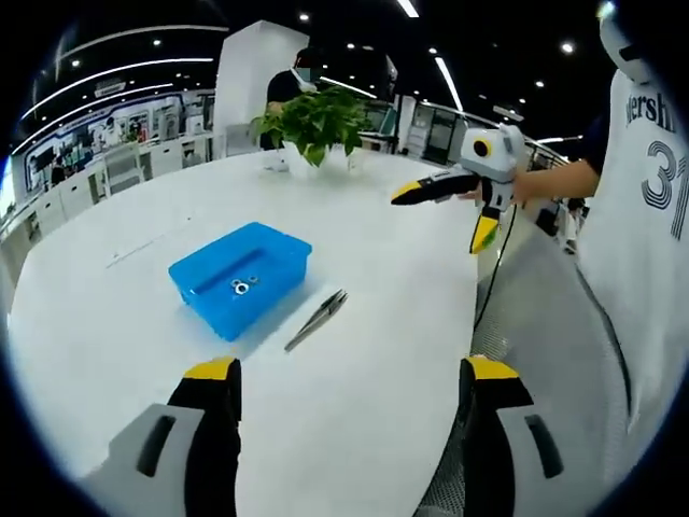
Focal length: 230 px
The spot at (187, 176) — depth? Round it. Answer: 0.71 m
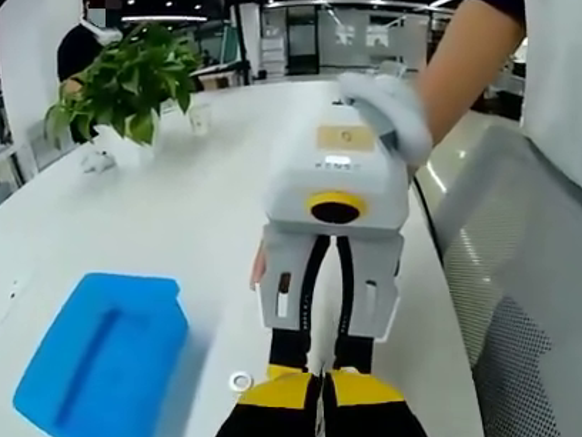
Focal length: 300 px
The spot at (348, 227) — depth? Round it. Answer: 0.16 m
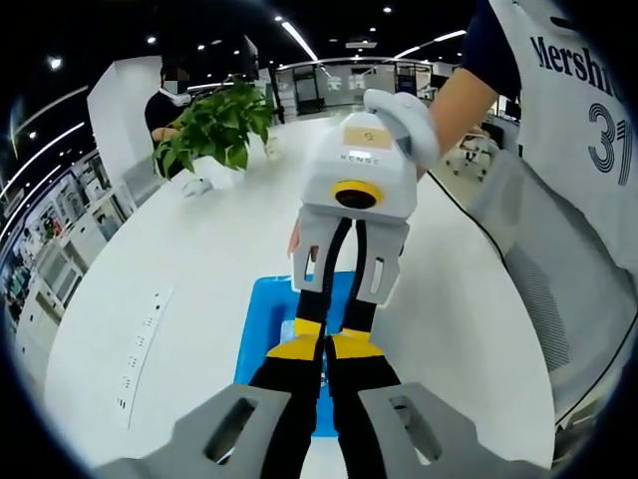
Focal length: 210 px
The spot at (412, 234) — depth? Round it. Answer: 0.34 m
